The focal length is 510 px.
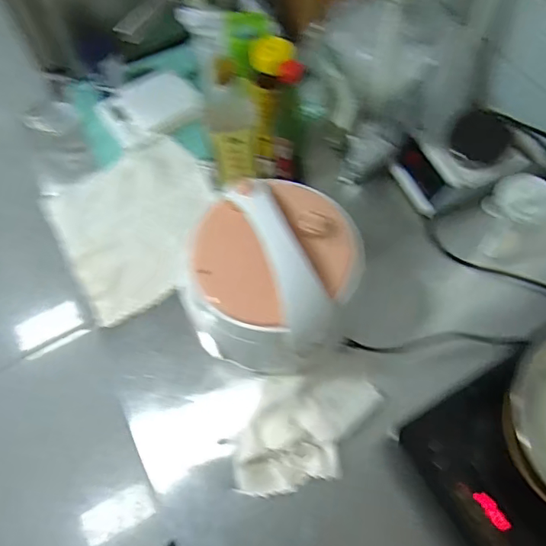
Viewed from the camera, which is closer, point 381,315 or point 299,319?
point 299,319

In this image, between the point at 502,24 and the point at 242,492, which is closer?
the point at 242,492

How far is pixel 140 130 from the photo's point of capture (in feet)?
3.084

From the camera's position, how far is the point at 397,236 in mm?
907

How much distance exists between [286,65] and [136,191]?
339 millimetres

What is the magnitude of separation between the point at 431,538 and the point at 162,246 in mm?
594

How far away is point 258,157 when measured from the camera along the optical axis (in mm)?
815

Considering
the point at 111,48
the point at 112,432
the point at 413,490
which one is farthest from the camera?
the point at 112,432

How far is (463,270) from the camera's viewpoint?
0.872 meters

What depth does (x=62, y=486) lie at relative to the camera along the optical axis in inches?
58.26

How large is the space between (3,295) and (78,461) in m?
0.718

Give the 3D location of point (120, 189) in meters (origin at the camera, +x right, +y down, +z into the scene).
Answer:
(-0.266, -0.145, 0.879)

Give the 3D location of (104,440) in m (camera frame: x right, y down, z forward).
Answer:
(-0.500, 0.496, 1.498)

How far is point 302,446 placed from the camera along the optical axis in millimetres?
671

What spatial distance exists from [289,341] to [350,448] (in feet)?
0.658

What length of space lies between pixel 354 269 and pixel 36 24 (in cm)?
74.7

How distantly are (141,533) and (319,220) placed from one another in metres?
1.140

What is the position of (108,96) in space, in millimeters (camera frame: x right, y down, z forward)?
(-321, -345, 987)

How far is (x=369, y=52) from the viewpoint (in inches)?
32.23

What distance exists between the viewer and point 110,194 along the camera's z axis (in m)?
0.869

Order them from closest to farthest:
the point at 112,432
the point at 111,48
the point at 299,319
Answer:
the point at 299,319
the point at 111,48
the point at 112,432

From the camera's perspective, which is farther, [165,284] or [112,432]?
[112,432]

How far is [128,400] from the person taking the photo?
5.048 feet
